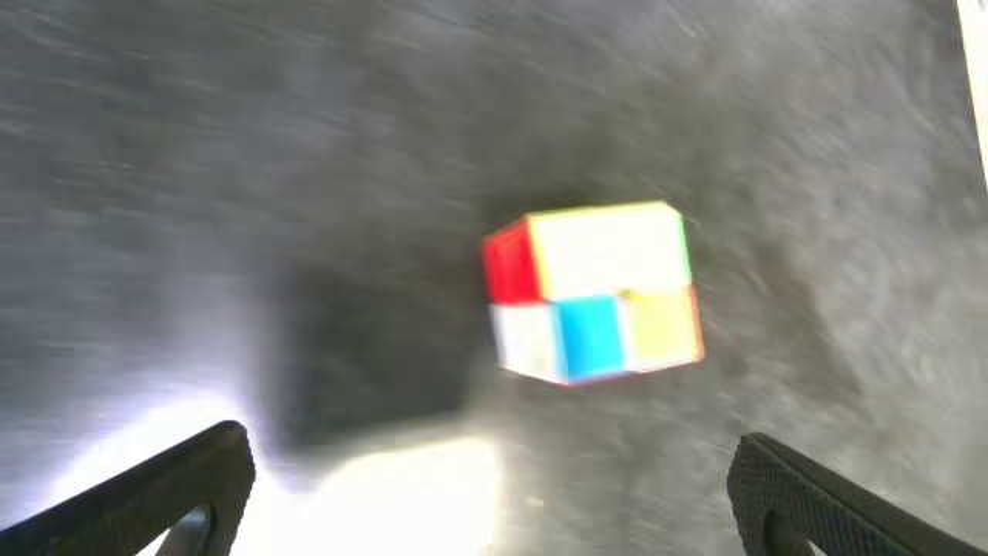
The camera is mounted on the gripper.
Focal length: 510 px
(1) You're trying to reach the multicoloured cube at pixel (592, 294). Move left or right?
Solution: right
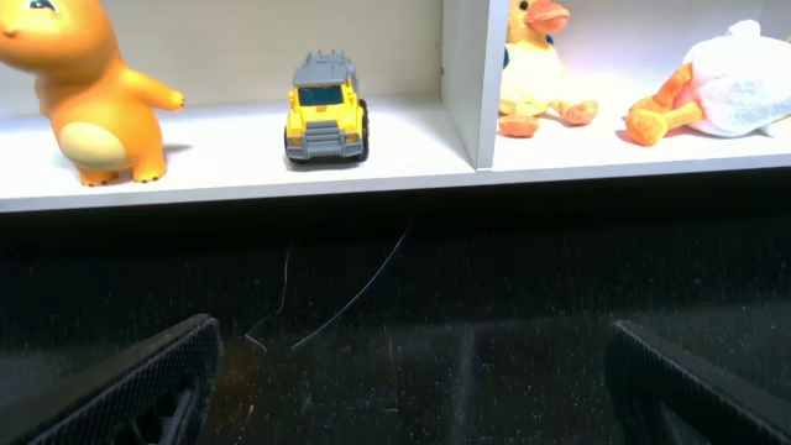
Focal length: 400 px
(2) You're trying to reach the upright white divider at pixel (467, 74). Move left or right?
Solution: right
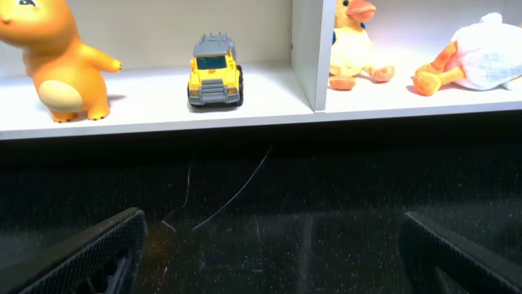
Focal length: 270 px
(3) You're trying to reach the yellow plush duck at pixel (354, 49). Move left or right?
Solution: right
